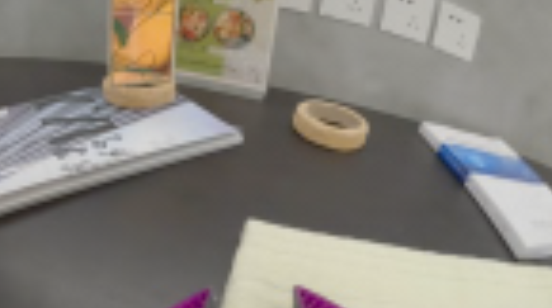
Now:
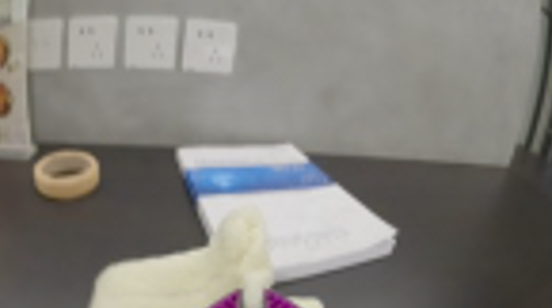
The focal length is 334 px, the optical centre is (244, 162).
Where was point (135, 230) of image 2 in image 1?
[425, 194]
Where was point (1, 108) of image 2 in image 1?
[235, 38]
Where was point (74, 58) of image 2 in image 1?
[327, 7]
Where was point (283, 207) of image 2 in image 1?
[525, 195]
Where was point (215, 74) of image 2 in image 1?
[458, 58]
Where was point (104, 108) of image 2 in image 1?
[349, 65]
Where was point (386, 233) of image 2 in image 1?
out of view
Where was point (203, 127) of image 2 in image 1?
[436, 106]
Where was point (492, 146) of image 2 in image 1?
out of view
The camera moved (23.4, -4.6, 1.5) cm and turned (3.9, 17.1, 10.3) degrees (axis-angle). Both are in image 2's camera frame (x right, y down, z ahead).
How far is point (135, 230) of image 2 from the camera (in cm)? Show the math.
Match in image 1: (425, 194)
Lens distortion: too large to triangulate
Depth ≈ 37.4 cm
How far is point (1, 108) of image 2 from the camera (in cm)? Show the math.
Match in image 1: (235, 38)
Lens distortion: too large to triangulate
Depth ≈ 46.1 cm
